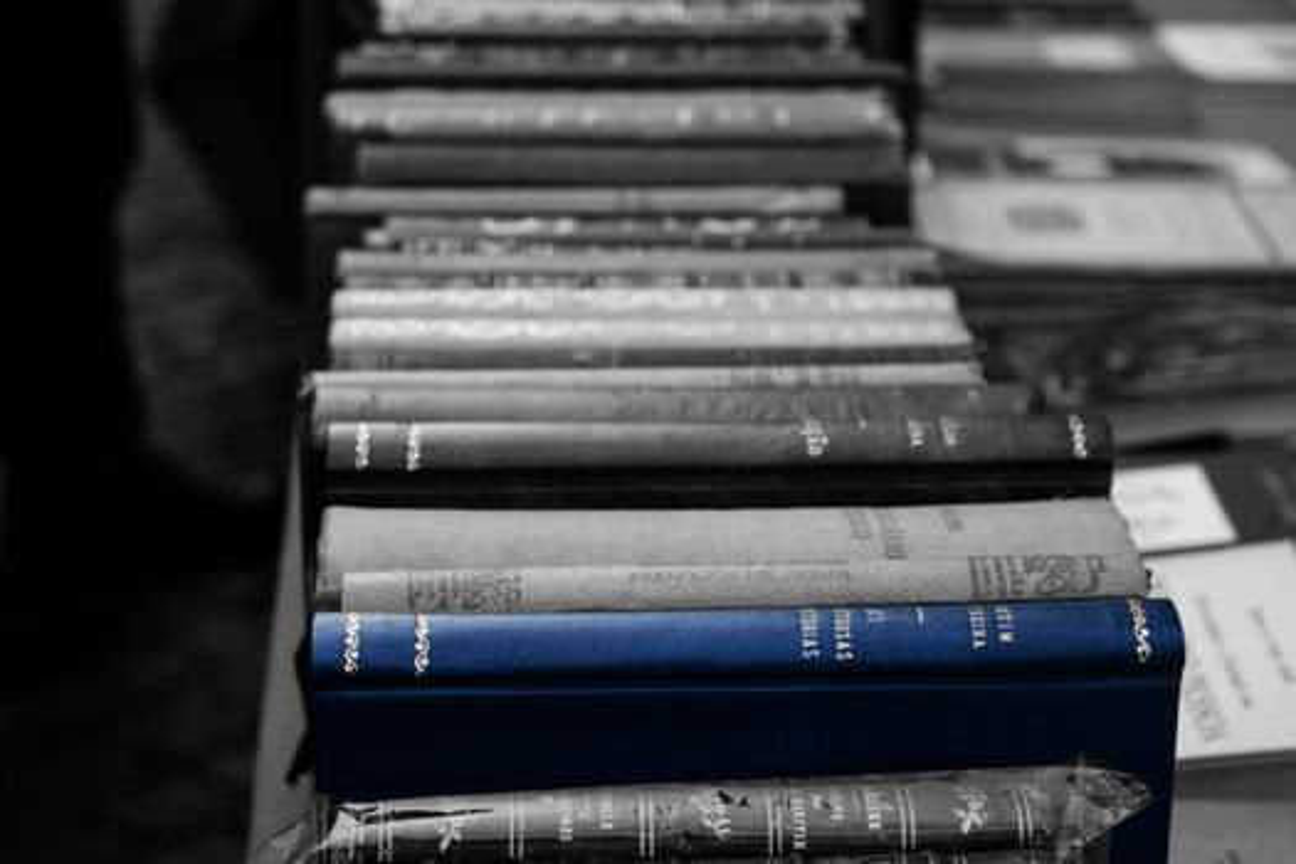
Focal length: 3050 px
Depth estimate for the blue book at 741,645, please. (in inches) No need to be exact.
~30 in
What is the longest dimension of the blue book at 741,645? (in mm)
~218 mm
